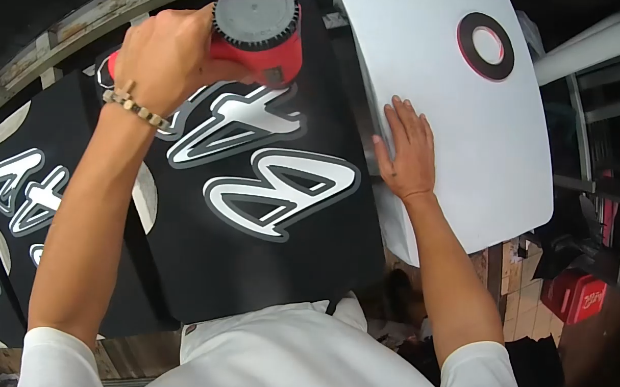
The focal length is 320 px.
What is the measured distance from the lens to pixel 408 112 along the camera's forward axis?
0.500 meters

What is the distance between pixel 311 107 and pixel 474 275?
1.153 ft

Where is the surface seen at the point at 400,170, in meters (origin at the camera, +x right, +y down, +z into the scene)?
(0.144, -0.040, 0.488)

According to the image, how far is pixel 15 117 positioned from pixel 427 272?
2.688 feet

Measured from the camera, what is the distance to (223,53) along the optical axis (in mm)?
281

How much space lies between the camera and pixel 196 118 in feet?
1.606

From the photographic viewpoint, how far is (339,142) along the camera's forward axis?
519mm

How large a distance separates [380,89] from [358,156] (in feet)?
0.407

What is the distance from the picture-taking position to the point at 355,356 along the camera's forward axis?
0.322 m

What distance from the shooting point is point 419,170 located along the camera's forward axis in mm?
487

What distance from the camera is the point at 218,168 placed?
0.511 metres

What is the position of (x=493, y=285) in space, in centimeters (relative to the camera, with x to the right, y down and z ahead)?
(101.3, 44.9, 143.6)

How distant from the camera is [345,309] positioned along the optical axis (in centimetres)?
55.9

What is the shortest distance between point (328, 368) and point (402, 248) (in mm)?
334

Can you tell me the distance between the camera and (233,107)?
1.626 feet

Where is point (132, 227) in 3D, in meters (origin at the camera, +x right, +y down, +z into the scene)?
(-0.322, 0.056, 0.504)
